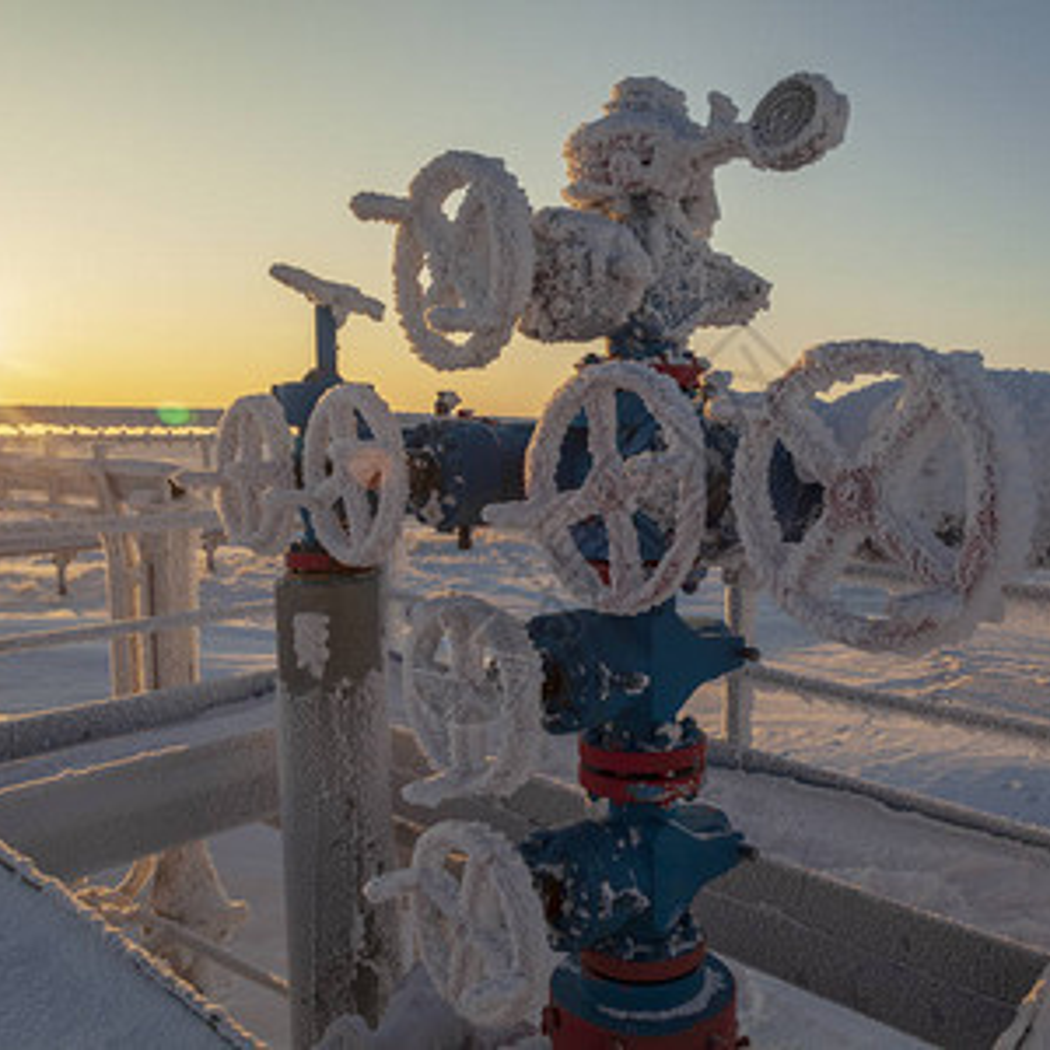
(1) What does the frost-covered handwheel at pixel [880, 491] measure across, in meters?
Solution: 0.40 m.
